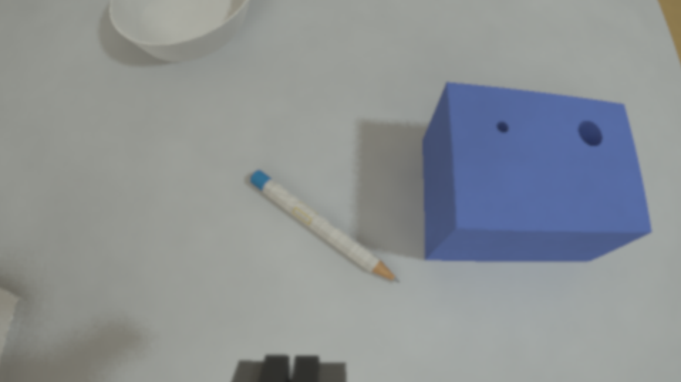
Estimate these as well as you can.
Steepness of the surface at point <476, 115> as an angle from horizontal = 0°
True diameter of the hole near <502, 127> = 0.7 cm
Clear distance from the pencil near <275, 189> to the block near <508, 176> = 2.2 cm
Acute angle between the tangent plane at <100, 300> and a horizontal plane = 0°
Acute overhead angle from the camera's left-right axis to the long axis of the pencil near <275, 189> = 37°
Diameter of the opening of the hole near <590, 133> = 1.7 cm
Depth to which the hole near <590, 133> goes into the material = 1.6 cm
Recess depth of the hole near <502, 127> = 0.8 cm
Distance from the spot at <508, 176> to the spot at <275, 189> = 13.9 cm
